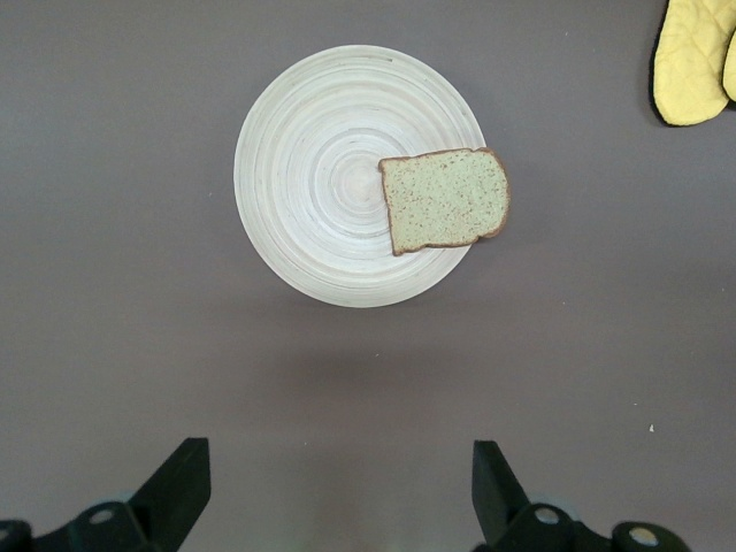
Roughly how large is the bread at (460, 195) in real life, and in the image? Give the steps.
Actual size ≈ 13.9 cm
Edge pixels: (387, 207), (509, 188)
Apparent size = √((509 − 387)² + (207 − 188)²) = 123 px
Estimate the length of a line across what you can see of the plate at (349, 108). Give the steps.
Actual size ≈ 30.0 cm
Edge pixels: (335, 304), (376, 46)
Apparent size = √((376 − 335)² + (304 − 46)²) = 261 px
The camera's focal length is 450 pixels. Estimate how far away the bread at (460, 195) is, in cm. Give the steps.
Distance = focal length × actual size / apparent size = 450 × 13.9 / 123 = 50.9 cm
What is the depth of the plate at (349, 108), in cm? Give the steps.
Distance = focal length × actual size / apparent size = 450 × 30.0 / 261 = 51.7 cm
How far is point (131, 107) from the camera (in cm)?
53.6
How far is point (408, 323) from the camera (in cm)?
58.8
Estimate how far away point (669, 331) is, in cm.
58.7
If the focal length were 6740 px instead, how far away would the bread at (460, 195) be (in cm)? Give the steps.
Distance = focal length × actual size / apparent size = 6740 × 13.9 / 123 = 761.7 cm
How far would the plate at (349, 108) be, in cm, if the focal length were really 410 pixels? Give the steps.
Distance = focal length × actual size / apparent size = 410 × 30.0 / 261 = 47.1 cm
